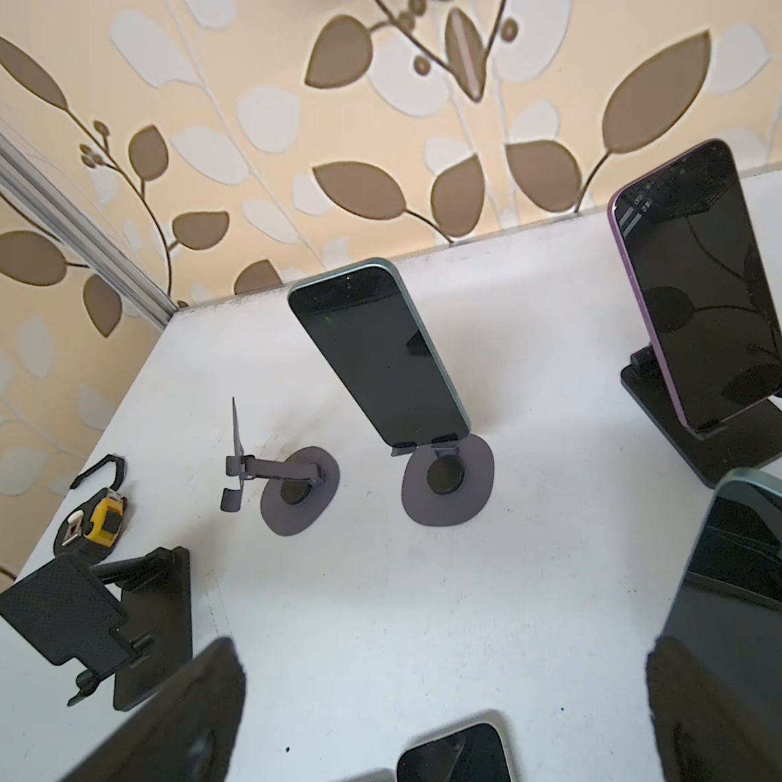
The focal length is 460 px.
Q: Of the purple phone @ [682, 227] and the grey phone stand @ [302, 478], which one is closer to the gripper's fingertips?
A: The purple phone.
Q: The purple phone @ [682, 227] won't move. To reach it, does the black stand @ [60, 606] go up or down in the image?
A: Up.
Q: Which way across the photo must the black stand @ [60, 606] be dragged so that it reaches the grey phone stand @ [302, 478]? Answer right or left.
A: Right.
